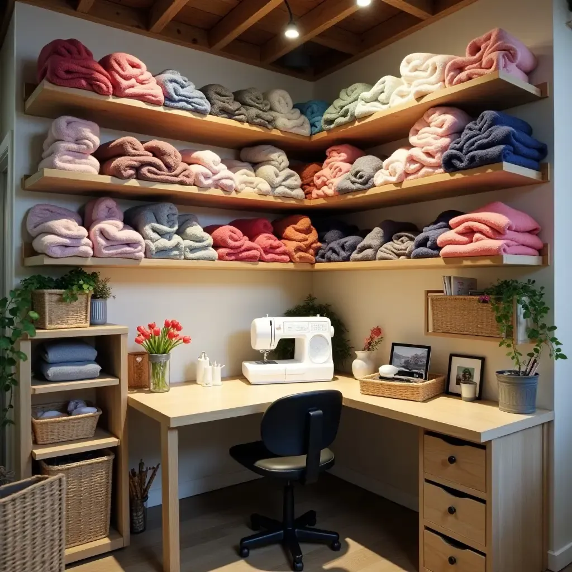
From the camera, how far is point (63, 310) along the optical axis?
2316mm

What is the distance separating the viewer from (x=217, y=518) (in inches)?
108

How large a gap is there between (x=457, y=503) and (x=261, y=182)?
1.77m

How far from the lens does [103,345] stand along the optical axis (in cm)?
264

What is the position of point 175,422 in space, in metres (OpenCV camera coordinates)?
(-0.43, 0.53, 2.11)

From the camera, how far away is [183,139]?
2.93 meters

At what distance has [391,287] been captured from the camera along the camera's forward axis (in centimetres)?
298

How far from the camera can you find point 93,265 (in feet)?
8.14

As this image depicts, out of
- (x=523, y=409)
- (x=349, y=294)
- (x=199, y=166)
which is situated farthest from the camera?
(x=349, y=294)

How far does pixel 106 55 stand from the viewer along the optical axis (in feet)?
8.16

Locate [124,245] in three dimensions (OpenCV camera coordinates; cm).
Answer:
(-72, -18, 242)

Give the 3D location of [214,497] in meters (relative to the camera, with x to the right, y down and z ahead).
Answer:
(-0.40, 1.17, 3.01)

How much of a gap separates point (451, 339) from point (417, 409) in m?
0.56

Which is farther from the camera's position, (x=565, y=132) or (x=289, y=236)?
(x=289, y=236)

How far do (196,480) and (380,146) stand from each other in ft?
7.04

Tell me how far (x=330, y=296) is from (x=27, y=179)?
1.81 m

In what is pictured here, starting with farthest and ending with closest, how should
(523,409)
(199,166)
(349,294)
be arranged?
1. (349,294)
2. (199,166)
3. (523,409)

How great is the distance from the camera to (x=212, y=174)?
8.73 ft

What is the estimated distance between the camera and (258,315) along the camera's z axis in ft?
10.7

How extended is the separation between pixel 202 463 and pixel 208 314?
2.76 feet

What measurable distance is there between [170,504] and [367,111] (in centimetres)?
198

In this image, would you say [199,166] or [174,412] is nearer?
[174,412]

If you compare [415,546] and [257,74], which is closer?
[415,546]
